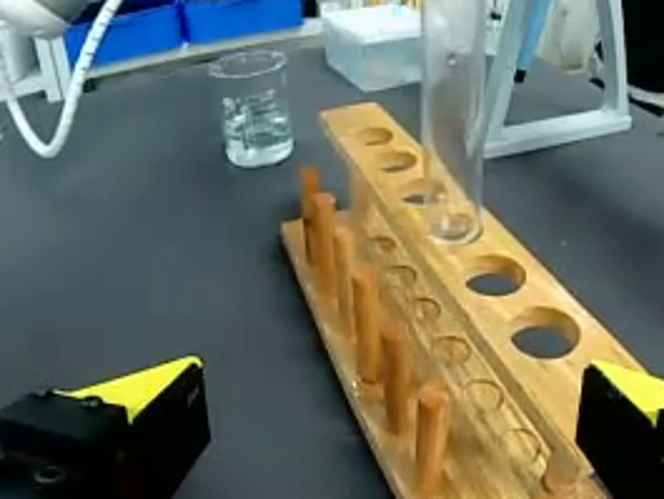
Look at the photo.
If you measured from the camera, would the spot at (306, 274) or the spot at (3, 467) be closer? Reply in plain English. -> The spot at (3, 467), by the look of it.
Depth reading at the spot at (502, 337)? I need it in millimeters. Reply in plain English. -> I'd say 151 mm.
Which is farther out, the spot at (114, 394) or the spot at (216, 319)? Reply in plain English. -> I'd go with the spot at (216, 319).
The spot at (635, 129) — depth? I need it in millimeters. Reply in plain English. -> It's 433 mm away.
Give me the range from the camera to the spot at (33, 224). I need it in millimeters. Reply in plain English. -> About 393 mm.
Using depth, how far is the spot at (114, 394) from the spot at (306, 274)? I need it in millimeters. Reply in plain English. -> Roughly 209 mm.
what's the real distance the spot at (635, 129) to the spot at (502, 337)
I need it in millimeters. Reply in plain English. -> Roughly 393 mm in a straight line.
